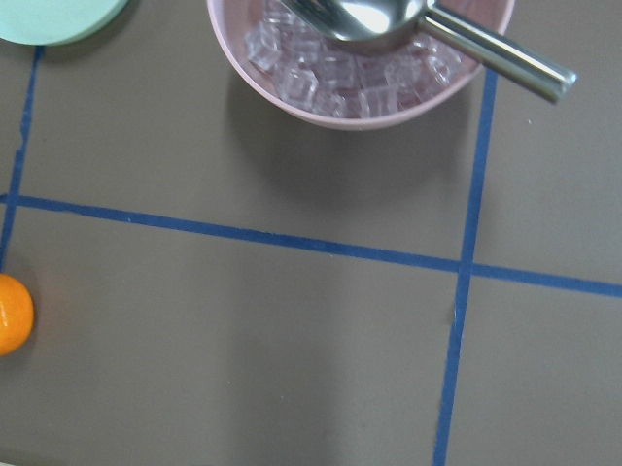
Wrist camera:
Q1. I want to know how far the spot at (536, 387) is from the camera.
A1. Roughly 35.4 cm.

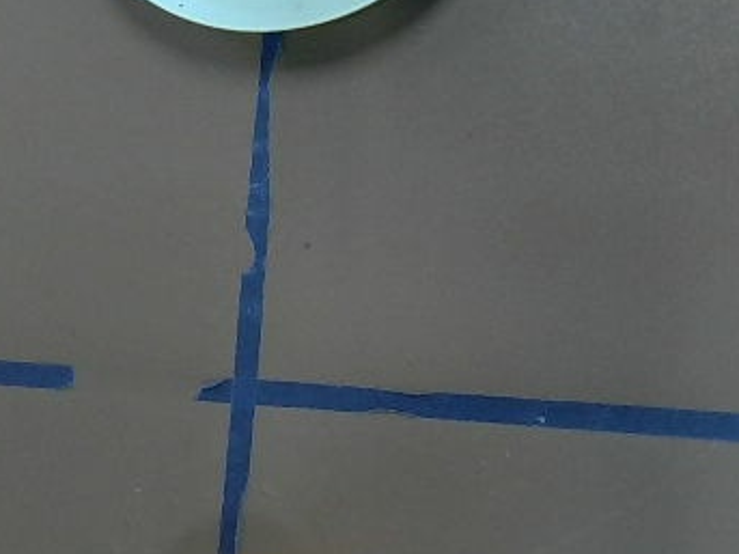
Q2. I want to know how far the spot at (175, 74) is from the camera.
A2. Roughly 40.4 cm.

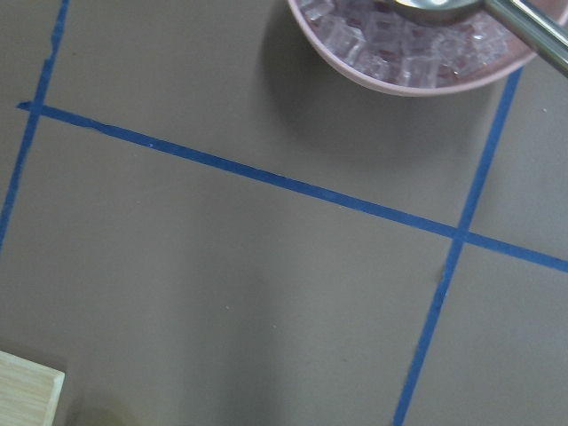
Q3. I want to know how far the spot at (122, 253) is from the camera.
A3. Roughly 37.6 cm.

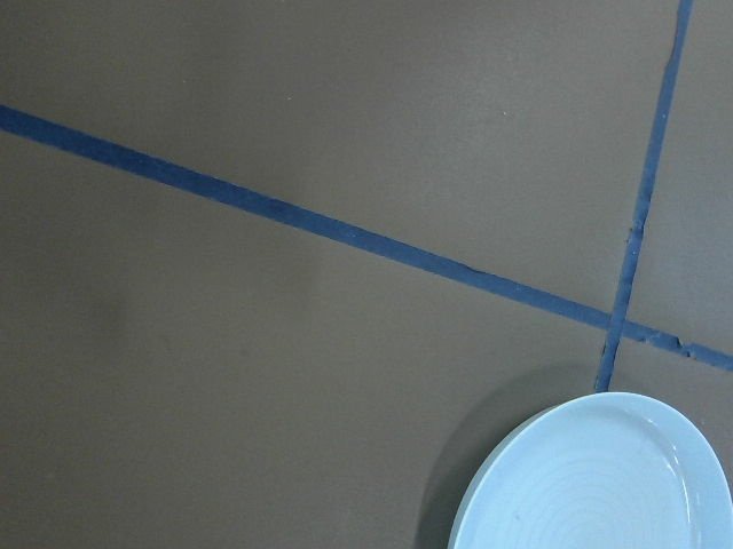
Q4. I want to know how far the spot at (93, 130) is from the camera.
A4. Roughly 22.6 cm.

